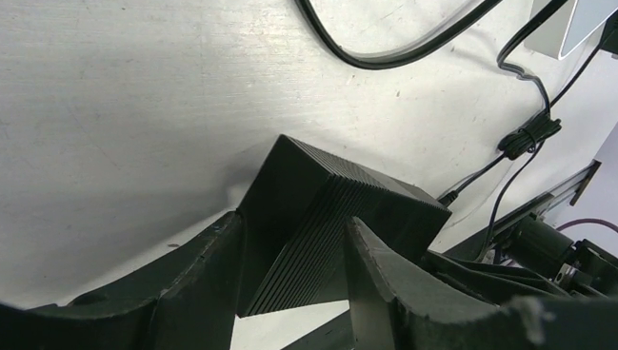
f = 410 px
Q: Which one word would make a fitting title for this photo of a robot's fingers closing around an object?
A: Grip
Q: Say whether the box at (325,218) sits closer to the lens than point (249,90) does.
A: No.
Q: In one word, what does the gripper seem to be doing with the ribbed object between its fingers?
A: Grasping
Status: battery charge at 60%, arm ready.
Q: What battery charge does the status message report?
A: The battery charge is 60%.
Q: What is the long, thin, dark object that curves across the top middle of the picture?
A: It is a black cable.
